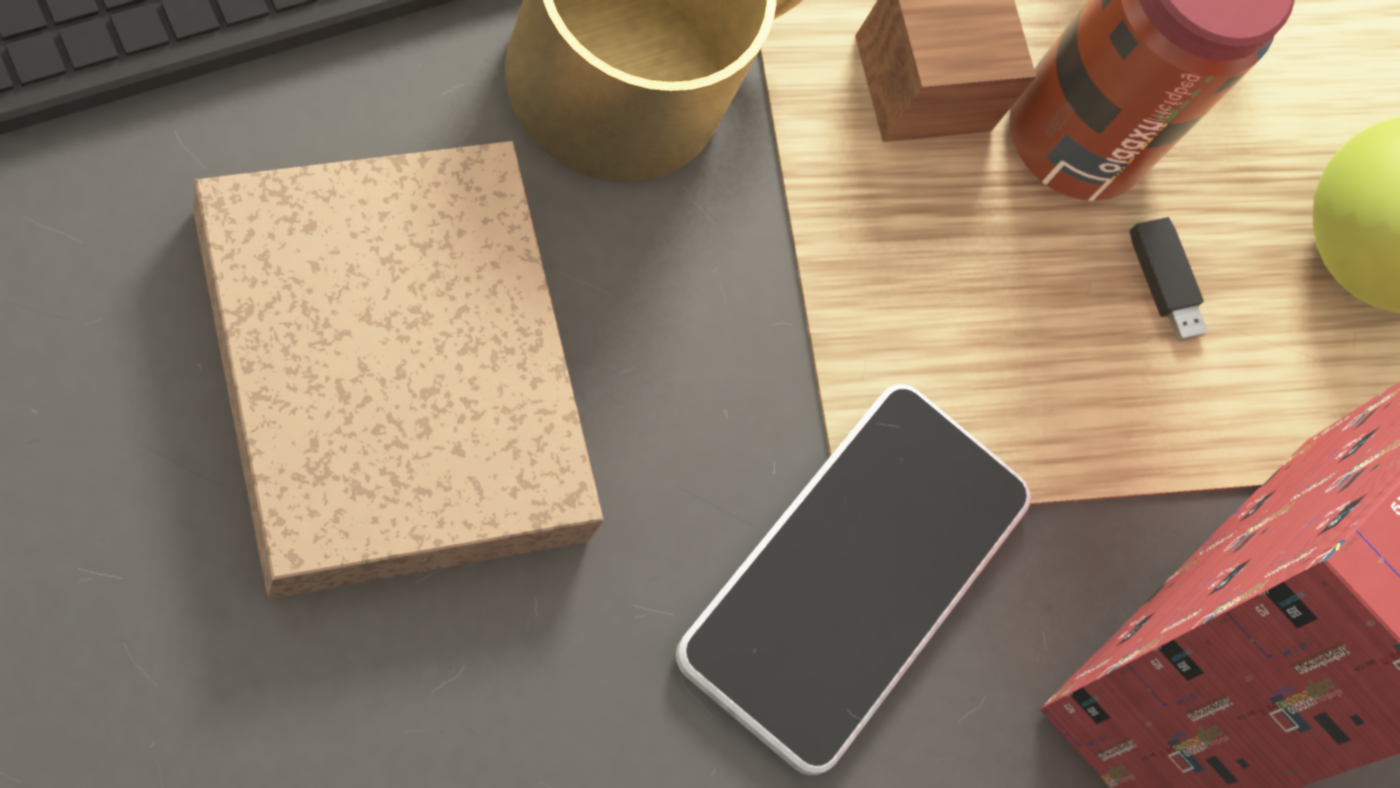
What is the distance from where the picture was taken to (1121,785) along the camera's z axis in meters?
0.779

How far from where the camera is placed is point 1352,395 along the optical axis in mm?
869

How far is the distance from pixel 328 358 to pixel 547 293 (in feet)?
0.269

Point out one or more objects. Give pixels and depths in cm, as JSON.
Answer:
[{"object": "block", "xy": [943, 65], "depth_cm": 81.8}, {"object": "phone", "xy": [853, 580], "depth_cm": 78.2}]

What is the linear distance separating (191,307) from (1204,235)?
40.2 cm

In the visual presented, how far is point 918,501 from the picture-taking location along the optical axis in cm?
79.8

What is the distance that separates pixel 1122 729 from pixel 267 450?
1.014ft

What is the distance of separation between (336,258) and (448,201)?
4.6 centimetres

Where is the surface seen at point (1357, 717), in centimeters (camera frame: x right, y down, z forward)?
(19.4, 9.5, 63.7)

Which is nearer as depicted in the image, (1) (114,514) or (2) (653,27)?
(1) (114,514)

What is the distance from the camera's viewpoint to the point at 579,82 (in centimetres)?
76.4

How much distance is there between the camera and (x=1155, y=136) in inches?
31.88

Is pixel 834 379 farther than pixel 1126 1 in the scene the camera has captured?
Yes

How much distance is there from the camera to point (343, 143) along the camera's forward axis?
0.803m

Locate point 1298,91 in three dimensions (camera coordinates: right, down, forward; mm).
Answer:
(253, -128, 913)

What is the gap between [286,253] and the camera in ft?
2.471

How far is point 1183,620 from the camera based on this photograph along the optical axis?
704mm

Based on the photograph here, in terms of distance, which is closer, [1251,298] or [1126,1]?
[1126,1]
